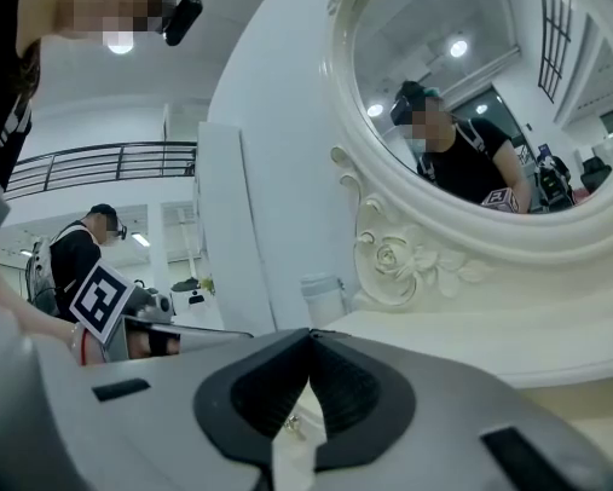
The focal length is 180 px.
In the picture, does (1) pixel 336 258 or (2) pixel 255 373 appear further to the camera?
(1) pixel 336 258

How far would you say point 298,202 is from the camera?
583 millimetres

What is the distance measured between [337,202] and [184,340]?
404 mm

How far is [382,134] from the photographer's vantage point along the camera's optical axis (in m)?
0.270

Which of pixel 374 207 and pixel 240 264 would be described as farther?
pixel 240 264

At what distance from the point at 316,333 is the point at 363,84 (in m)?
0.444

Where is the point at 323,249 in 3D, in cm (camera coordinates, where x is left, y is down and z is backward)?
(-4.7, 1.2, -50.9)

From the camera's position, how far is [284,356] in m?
0.082

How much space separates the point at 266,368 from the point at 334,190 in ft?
1.401

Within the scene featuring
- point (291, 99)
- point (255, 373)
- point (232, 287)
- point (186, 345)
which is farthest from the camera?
point (232, 287)

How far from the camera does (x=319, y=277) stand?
37.9 cm

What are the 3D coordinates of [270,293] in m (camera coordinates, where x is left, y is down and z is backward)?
(0.178, 0.235, -0.876)

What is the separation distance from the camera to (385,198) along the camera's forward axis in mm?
266

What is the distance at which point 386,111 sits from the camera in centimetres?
26.9

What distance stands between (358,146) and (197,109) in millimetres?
4950

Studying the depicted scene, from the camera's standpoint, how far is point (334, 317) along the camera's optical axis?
373 mm

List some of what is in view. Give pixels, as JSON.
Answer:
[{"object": "knob", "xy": [291, 422]}]

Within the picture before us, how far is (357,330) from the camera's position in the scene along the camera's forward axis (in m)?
0.272
